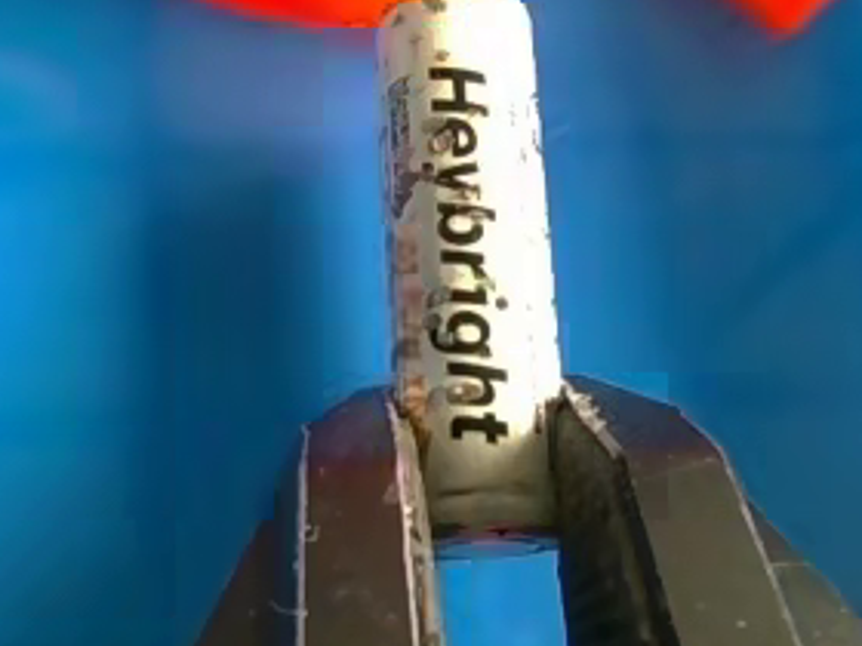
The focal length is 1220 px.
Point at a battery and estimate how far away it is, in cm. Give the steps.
Pixel: (478, 373)
Opposite edges: (388, 265), (548, 256)
Size in pixels = sqrt((548 - 388)^2 + (265 - 256)^2) = 160 px
Actual size: about 1.3 cm
Distance = focal length * actual size / size in pixels = 1220 * 1.3 / 160 = 9.9 cm
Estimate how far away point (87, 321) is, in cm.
11.2
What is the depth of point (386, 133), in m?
0.105
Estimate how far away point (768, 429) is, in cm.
11.3
